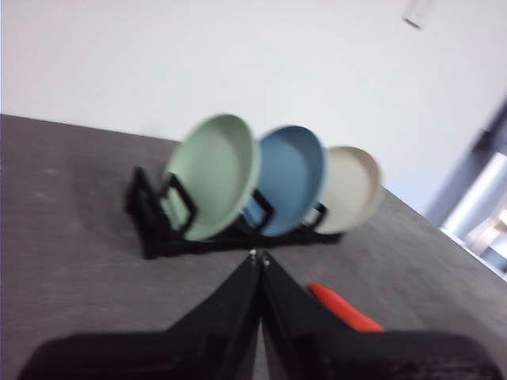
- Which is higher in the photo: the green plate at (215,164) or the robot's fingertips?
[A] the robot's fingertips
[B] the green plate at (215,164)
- B
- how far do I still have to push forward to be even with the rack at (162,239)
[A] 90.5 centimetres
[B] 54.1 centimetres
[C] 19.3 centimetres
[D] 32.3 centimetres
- D
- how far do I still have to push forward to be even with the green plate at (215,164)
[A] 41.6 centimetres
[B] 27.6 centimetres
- A
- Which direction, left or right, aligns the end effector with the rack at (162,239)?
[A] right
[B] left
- B
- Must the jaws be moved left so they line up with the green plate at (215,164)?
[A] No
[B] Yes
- B
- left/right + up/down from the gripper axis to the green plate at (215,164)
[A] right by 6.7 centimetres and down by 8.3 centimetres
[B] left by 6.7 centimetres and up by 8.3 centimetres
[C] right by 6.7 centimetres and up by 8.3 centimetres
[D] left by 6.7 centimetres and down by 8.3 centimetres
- D
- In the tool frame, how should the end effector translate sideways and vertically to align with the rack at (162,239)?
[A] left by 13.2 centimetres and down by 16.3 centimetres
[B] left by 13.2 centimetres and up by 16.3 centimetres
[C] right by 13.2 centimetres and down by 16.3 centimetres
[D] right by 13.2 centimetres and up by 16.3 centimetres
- A
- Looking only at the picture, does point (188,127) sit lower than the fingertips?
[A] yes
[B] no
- B
